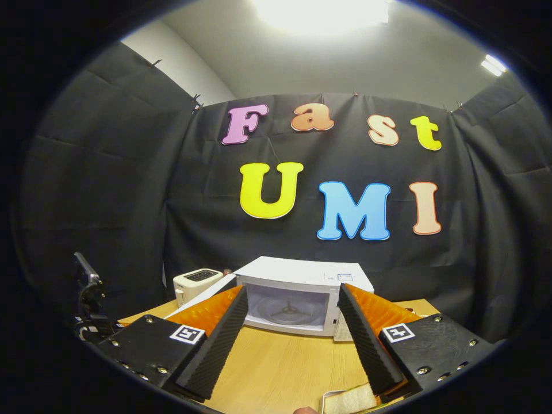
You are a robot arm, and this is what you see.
**Quick check: how far is the spot at <232, 166> from the spot at <156, 314>? I need it in cm. Tell me briefly.**
Roughly 88.9cm.

**how far away is the spot at <232, 166> from the camera in this shot
I need it in cm. Tell me briefly.**
Maybe 97.6cm.

**From where this photo was taken, how far away is the spot at <387, 319>? I need it in cm. Tell me briefly.**
Depth: 7.6cm.

**what is distance of the spot at <372, 181> to the camera
I need it in cm. Answer in a sentence.**
It's about 79.6cm away.

**What distance separates the spot at <372, 181> from the spot at <167, 147>? I need it in cm. Tell me briefly.**
Best guess: 124.9cm.

**Where along the depth axis is the spot at <276, 244>, counting from the camera? I need it in cm. Answer in a sentence.**
The depth is 86.9cm.

